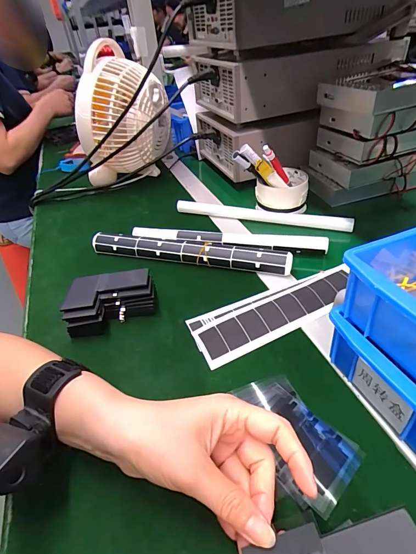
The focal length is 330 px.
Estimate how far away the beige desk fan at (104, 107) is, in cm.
64.1
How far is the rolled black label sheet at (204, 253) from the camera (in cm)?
47.0
